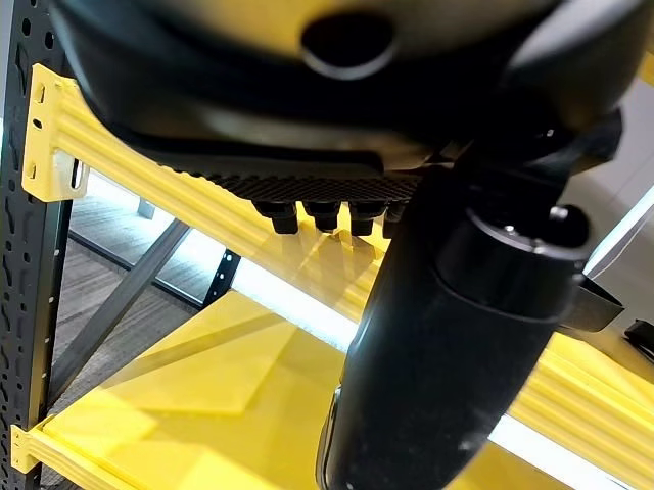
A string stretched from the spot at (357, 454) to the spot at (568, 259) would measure 7 centimetres.
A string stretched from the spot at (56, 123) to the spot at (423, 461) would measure 34 centimetres.
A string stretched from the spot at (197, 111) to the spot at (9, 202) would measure 38 centimetres.
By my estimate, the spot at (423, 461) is 8 centimetres from the camera.
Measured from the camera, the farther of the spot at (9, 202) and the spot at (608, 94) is the spot at (9, 202).
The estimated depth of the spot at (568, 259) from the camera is 5 centimetres.
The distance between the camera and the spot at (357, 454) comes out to 8 centimetres.
